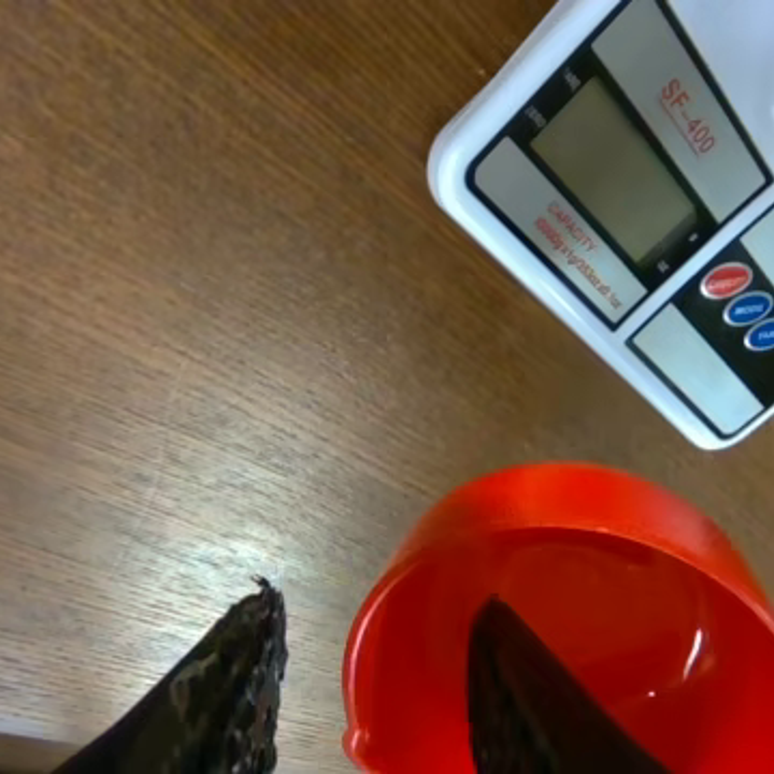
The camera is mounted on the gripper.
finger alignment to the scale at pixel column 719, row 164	right by 8.4 centimeters and up by 4.6 centimeters
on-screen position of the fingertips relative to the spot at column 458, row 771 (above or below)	above
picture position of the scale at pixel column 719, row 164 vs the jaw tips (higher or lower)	higher
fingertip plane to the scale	11.1 centimeters
